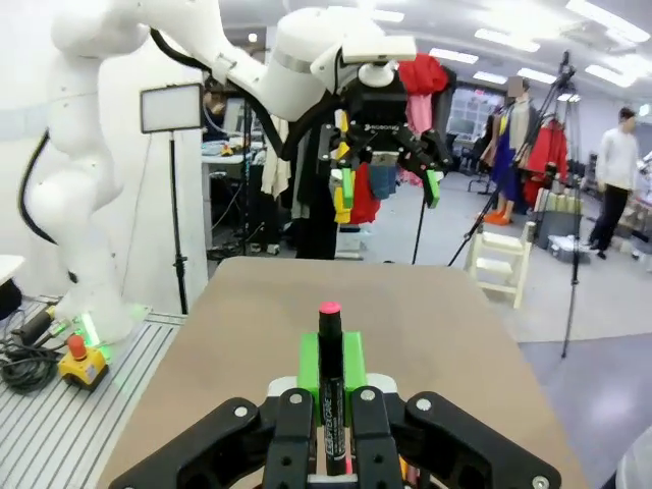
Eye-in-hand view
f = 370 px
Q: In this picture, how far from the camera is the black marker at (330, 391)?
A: Around 135 millimetres
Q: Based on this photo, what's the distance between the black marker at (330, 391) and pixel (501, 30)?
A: Around 5812 millimetres
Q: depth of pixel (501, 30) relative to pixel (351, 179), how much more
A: Around 3792 millimetres
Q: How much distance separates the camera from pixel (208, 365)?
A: Around 533 millimetres
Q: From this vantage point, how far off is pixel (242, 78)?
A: Around 532 millimetres
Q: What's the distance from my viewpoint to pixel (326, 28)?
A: Around 421 millimetres
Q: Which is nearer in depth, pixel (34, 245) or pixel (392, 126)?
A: Pixel (392, 126)
